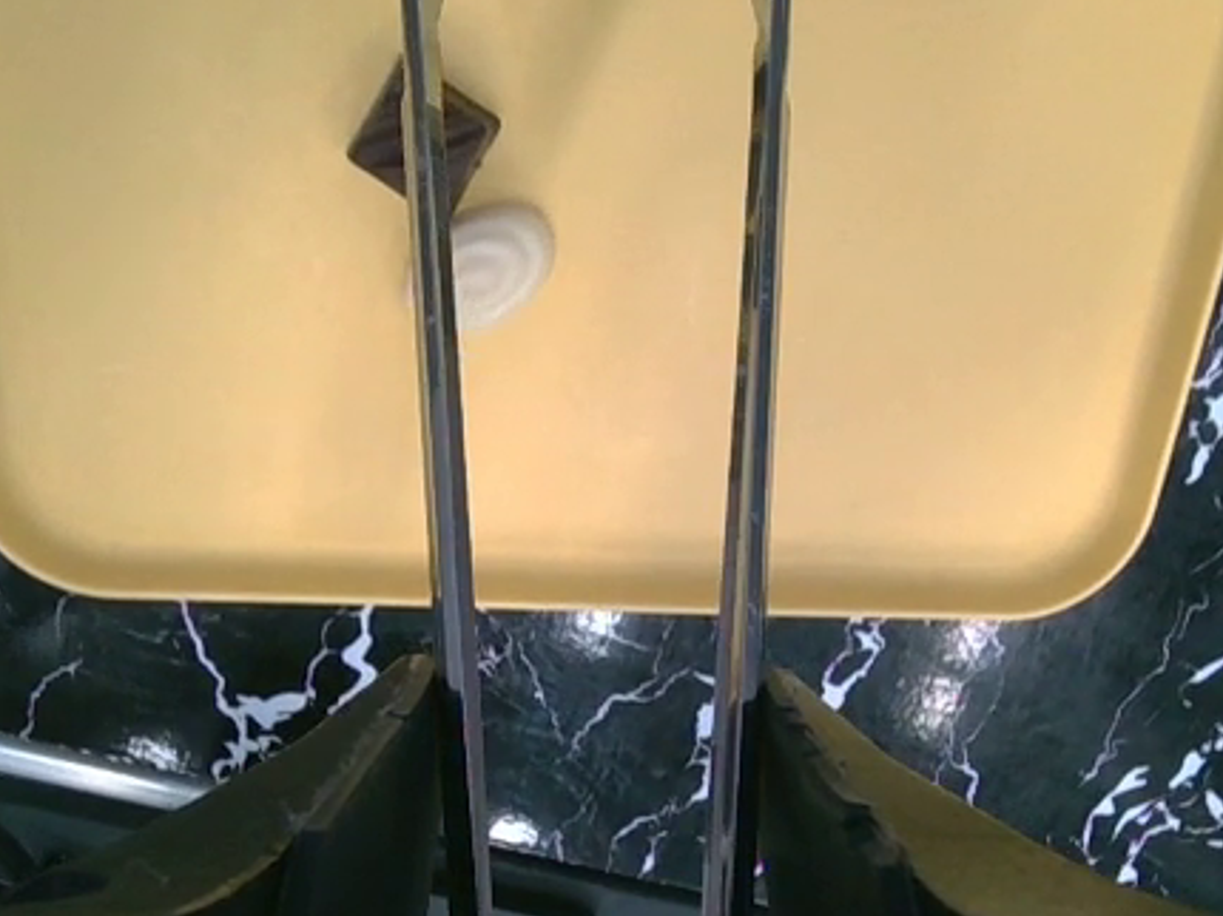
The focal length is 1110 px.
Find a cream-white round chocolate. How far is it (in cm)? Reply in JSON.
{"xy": [501, 243], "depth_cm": 25.6}
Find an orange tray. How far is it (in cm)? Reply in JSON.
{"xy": [140, 44], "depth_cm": 24.0}
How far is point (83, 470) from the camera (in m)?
0.281
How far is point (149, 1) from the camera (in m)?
0.237
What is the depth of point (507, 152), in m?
0.256
